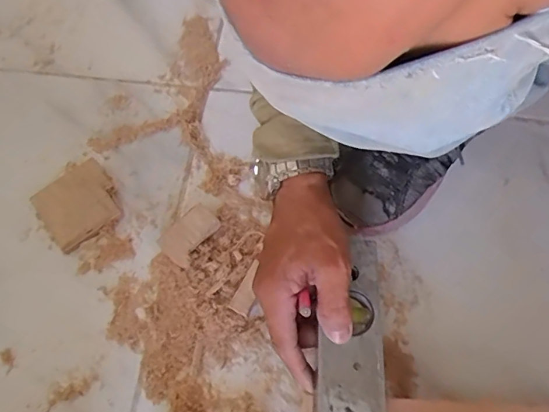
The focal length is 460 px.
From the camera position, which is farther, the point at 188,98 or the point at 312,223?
the point at 188,98

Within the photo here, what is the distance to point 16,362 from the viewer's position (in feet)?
1.405

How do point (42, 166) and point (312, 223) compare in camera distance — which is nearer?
point (312, 223)

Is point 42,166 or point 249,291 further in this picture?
point 42,166

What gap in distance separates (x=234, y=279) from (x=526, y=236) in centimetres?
29.8

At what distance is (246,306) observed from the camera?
0.429 metres

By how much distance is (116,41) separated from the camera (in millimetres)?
572

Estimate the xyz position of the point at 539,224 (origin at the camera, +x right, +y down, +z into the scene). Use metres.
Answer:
(0.270, 0.019, 0.473)

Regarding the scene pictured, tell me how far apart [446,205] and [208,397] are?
0.971 ft

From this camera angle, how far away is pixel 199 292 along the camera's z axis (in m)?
0.443

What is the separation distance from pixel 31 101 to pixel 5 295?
0.226 meters

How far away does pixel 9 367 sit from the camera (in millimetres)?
427

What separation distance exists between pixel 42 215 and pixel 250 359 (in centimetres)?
25.0

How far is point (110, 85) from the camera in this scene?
1.806 feet

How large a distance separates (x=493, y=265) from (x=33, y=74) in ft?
1.826

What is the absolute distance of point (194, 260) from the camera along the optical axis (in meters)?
0.451

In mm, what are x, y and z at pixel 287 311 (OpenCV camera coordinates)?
(9, 79, 345)

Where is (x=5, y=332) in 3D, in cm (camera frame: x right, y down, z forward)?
(-25.3, 11.9, 43.6)

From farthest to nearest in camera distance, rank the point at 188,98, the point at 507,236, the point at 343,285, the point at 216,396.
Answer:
the point at 188,98, the point at 507,236, the point at 216,396, the point at 343,285

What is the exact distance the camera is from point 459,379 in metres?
0.412

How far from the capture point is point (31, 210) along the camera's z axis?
484mm

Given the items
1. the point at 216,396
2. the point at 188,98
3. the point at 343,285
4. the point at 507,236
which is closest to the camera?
the point at 343,285

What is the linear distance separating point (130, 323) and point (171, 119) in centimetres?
22.5
